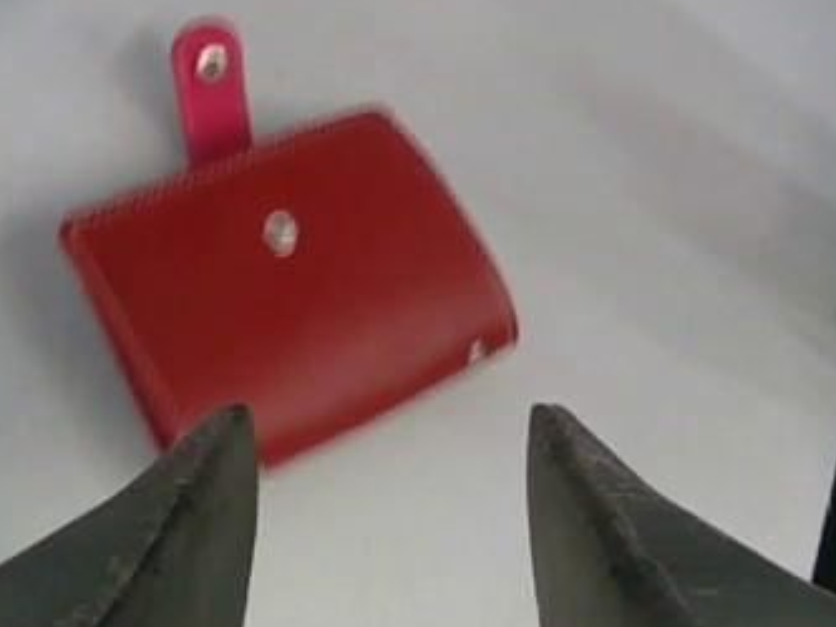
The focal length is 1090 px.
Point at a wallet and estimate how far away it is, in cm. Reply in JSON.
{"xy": [288, 275], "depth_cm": 27.8}
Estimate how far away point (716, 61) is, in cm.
41.9
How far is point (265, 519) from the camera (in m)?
0.28
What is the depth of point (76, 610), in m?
0.08
